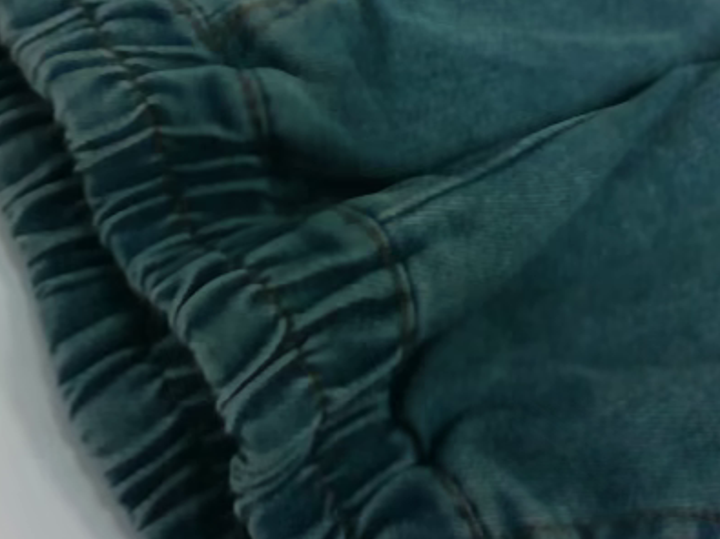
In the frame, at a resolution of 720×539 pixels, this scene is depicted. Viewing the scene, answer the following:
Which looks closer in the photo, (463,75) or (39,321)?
(39,321)

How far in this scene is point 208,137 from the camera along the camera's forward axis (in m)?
0.21

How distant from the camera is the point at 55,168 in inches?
8.02

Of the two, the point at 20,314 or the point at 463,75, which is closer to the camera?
the point at 20,314

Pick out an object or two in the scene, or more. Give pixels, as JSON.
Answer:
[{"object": "gathered waistband", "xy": [245, 312]}]

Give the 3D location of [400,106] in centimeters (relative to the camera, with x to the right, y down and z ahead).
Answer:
(0.8, -3.5, 23.6)

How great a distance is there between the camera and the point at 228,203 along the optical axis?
8.24 inches

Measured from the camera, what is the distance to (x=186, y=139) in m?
0.20

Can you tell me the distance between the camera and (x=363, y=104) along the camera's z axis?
0.23m

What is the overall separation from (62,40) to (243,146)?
39 millimetres

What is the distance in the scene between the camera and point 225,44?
221mm

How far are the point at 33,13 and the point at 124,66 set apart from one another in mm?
20

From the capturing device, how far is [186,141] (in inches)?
8.05

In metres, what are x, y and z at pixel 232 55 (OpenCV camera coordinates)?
(-0.025, -0.043, 0.221)

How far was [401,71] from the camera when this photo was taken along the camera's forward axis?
0.24 m

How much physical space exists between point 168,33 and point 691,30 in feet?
0.47
